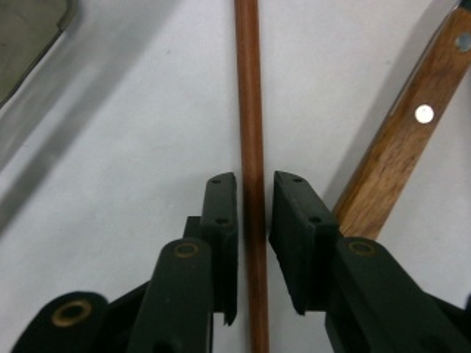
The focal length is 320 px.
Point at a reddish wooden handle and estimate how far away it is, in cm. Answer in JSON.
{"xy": [380, 177], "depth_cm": 10.4}
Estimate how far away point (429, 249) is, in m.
0.116
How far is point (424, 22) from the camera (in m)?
0.116
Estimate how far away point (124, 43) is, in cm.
10.9
